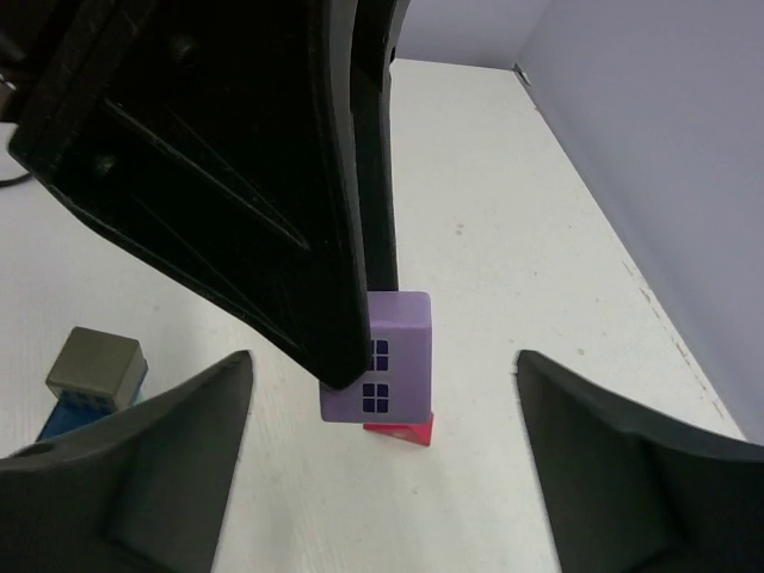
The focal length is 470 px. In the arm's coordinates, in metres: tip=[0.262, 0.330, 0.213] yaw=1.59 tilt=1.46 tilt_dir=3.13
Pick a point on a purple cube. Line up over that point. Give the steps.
Purple cube: at (394, 393)
Spot straight below the gripper: (387, 350)
Error right in the picture ≈ -0.002 m
Error up in the picture ≈ -0.019 m
Picture right, in the arm's axes = (cos(yaw), sin(yaw)) = (cos(1.59), sin(1.59)) = (-0.019, 1.000)
Picture up, in the arm's axes = (-sin(yaw), cos(yaw)) = (-1.000, -0.019)
Move = error right × picture right + error up × picture up = -0.002 × (-0.019, 1.000) + (-0.019) × (-1.000, -0.019) = (0.019, -0.002) m
New position = tip + move = (0.262, 0.330) + (0.019, -0.002) = (0.281, 0.328) m
Length of the move = √(0.019² + (-0.002)²) = 0.019 m
Already lined up (within 0.02 m)? 0.019 < 0.02, so yes
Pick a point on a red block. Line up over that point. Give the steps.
Red block: at (418, 435)
Spot straight below the gripper: (387, 350)
Error right in the picture ≈ 0.101 m
Error up in the picture ≈ 0.044 m (measured in the arm's xy plane; from this camera angle, the point appears below the landing spot)
Picture right, in the arm's axes = (cos(yaw), sin(yaw)) = (cos(1.59), sin(1.59)) = (-0.019, 1.000)
Picture up, in the arm's axes = (-sin(yaw), cos(yaw)) = (-1.000, -0.019)
Move = error right × picture right + error up × picture up = 0.101 × (-0.019, 1.000) + 0.044 × (-1.000, -0.019) = (-0.046, 0.100) m
New position = tip + move = (0.262, 0.330) + (-0.046, 0.100) = (0.216, 0.430) m
Length of the move = √((-0.046)² + 0.100²) = 0.110 m
Already lined up (within 0.02 m)? 0.110 ≥ 0.02, so no
